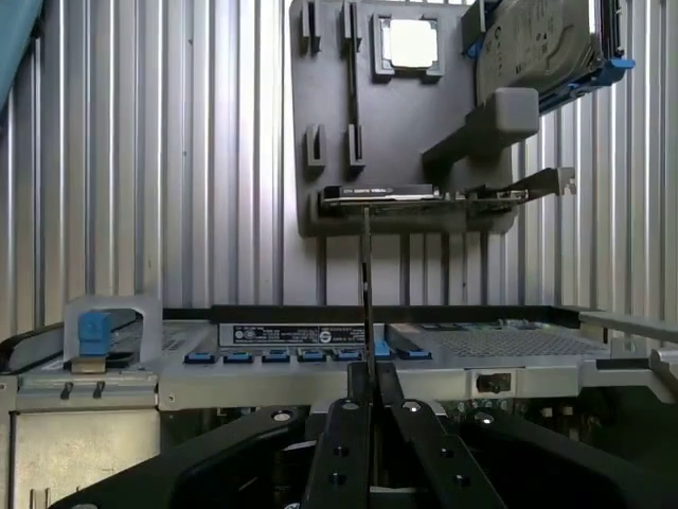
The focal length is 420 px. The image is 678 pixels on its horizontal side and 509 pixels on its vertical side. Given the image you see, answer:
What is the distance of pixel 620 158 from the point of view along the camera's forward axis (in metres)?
0.436

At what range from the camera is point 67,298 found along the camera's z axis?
345mm

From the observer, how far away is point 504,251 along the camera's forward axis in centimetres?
41.2

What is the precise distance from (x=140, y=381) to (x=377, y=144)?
10.93 inches

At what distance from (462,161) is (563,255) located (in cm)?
14.5

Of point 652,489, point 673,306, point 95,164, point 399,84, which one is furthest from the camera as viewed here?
point 673,306

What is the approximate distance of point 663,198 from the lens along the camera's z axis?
443 mm

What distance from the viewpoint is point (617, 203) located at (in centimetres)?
43.4

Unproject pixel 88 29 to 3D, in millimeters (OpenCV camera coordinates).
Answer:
(-214, -197, 353)

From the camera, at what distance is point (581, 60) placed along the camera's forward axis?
263 mm

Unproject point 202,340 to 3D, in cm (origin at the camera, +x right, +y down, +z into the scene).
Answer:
(-9.3, 5.6, 28.7)

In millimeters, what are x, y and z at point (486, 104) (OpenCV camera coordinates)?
(94, -99, 264)

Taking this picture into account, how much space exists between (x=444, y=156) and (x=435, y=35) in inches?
4.76

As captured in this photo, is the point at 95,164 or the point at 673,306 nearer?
the point at 95,164

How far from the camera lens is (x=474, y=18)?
0.369 meters

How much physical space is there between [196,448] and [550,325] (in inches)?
14.51

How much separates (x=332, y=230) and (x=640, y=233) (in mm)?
333

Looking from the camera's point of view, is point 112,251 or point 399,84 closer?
point 112,251

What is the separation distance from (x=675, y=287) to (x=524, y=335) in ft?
0.823

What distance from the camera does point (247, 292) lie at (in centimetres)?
37.4

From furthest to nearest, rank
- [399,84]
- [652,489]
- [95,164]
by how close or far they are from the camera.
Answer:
[399,84] → [95,164] → [652,489]

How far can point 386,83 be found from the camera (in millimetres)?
383

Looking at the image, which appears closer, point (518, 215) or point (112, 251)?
point (112, 251)
